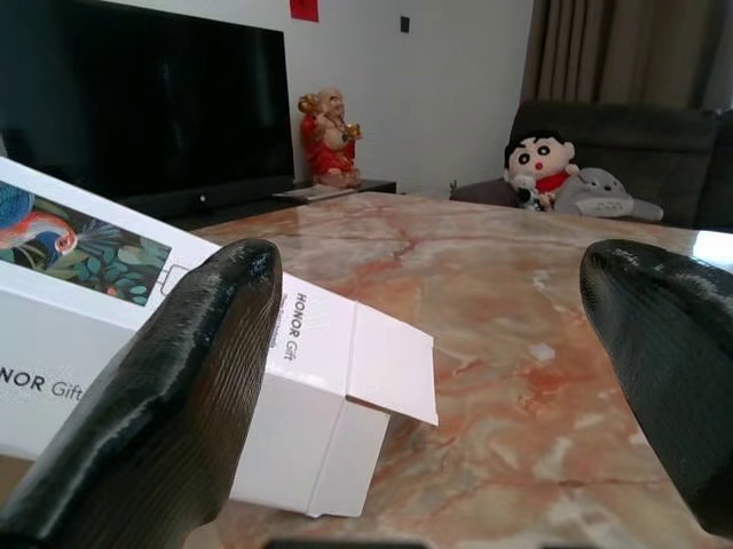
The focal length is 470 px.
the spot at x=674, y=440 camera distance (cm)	7.4
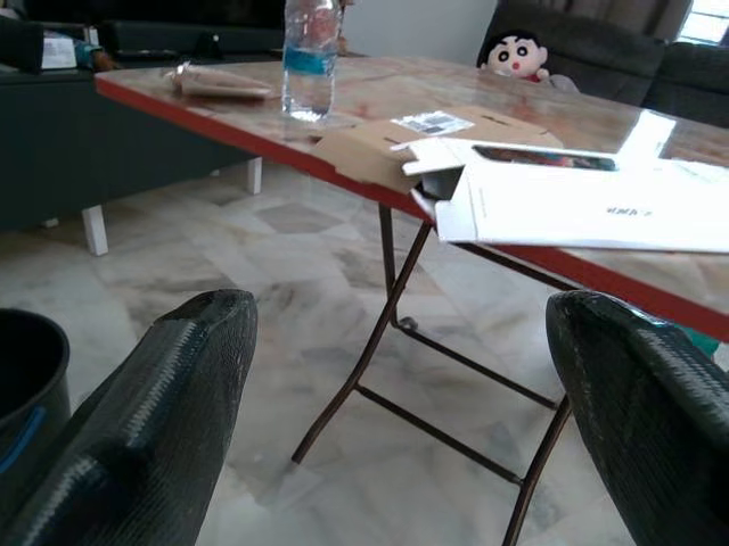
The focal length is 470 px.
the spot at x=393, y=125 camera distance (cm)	44.0
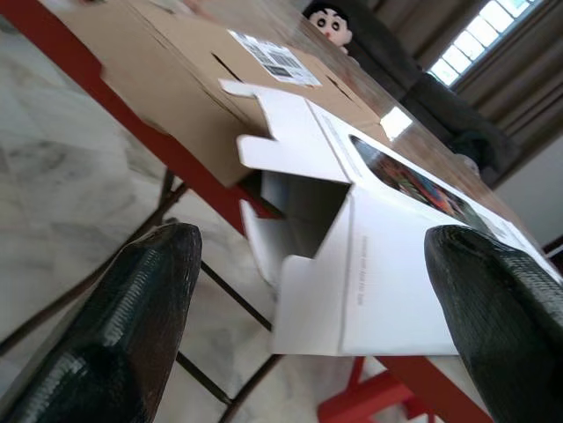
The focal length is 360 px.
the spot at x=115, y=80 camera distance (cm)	14.4
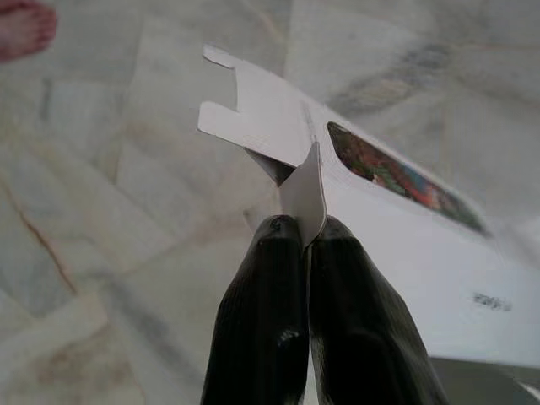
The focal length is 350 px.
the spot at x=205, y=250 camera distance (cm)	69.6
